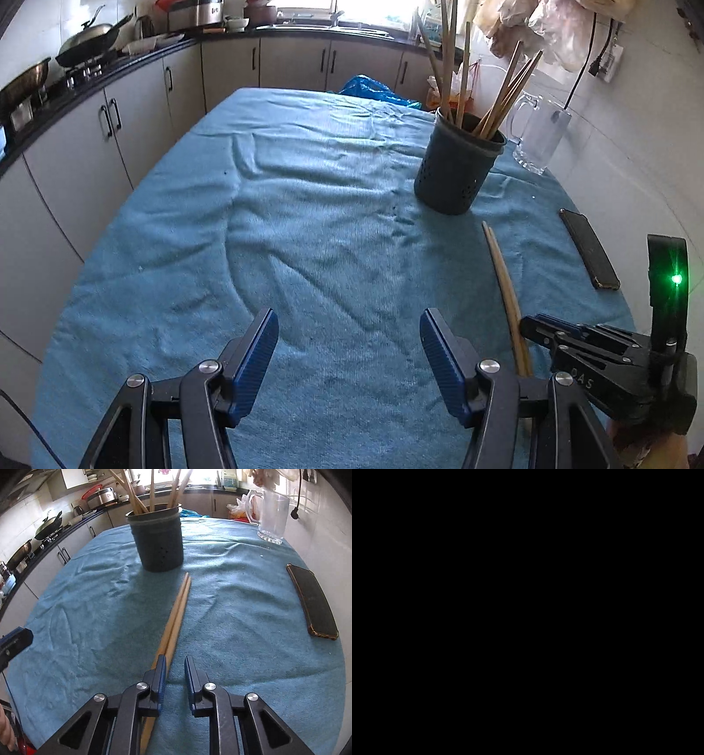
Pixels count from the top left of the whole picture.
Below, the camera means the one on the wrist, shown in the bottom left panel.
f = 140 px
Measured from the camera, the counter at (244, 607) is 16 centimetres away.
In camera coordinates, the surface at (225, 514) has a depth of 101 centimetres.
The distance from the camera to the surface at (121, 651) is 14 centimetres.
The distance between the lens and the surface at (196, 548) is 25 centimetres.
The range from the camera to the surface at (279, 597) is 17 centimetres.
Between the surface at (241, 701) and the surface at (166, 556), the nearer to the camera turns out to be the surface at (241, 701).
